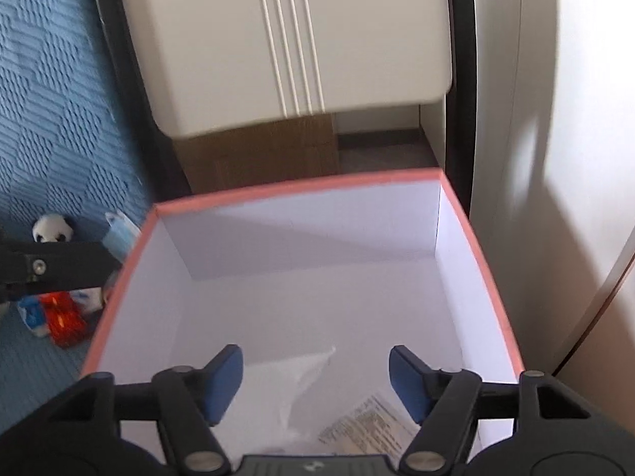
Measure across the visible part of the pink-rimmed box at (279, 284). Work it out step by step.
Real size ≈ 22.1 cm
Opposite edges: (252, 188), (318, 423)
Size in pixels = √((318 - 252)² + (423 - 188)²) = 244 px
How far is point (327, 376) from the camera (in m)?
0.334
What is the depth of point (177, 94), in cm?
29.6
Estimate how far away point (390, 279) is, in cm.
39.3
